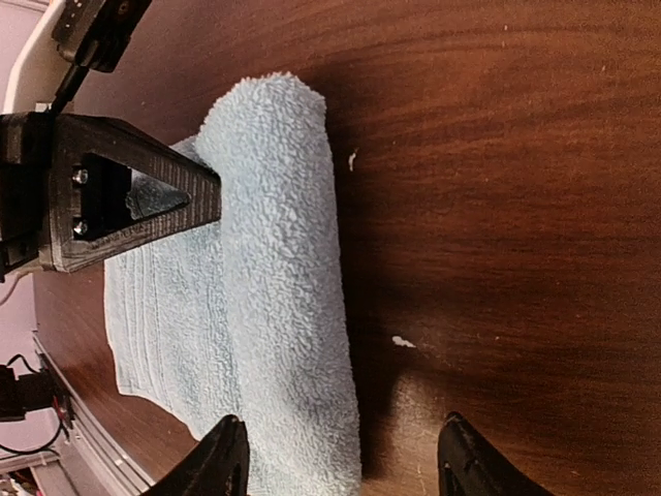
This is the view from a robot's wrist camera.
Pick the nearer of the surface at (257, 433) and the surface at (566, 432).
the surface at (566, 432)
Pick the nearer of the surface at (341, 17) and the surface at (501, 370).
the surface at (501, 370)
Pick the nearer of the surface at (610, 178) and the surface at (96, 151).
the surface at (610, 178)
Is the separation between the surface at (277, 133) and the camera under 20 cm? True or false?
true
